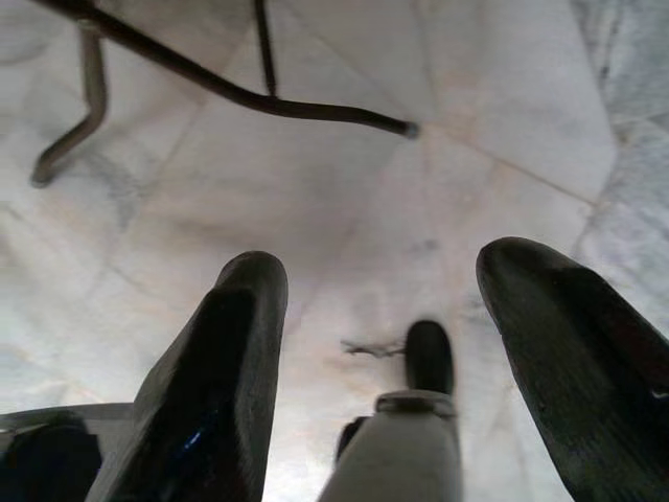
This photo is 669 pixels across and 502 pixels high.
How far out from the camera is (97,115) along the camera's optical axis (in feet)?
1.797

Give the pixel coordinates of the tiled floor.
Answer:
(345, 188)

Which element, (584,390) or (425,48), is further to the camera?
(425,48)

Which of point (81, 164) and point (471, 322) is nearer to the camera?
point (471, 322)

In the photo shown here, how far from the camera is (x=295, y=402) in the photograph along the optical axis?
641 mm

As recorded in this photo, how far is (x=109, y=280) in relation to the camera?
0.677m

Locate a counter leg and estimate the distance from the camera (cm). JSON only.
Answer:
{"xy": [251, 94], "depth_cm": 51.0}

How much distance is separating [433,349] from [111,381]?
50.0 centimetres

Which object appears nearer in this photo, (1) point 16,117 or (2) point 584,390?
(2) point 584,390

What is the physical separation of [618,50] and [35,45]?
41.22 inches

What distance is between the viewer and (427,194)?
651 mm

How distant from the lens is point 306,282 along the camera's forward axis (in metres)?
0.652

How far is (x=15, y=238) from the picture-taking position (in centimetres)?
70.6

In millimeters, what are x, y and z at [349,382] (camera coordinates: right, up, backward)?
(21, -203, -635)

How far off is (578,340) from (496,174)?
633 mm

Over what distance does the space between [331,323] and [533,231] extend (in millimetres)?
336

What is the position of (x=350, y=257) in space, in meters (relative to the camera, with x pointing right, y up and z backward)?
(0.024, -0.017, -0.650)

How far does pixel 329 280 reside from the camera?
0.649 meters

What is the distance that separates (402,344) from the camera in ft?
2.079
